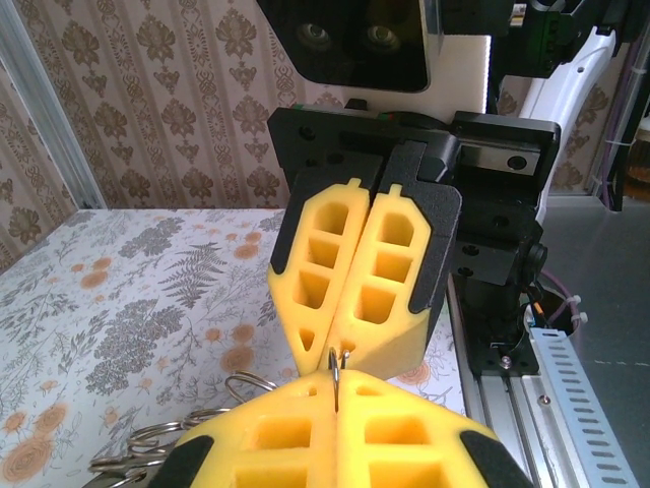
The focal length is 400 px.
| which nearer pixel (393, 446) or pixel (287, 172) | pixel (393, 446) |
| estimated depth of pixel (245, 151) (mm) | 763 |
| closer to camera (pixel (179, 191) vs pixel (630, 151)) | pixel (630, 151) |
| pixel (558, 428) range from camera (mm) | 376 |
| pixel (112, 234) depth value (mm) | 721 |
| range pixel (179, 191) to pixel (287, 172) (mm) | 744 |
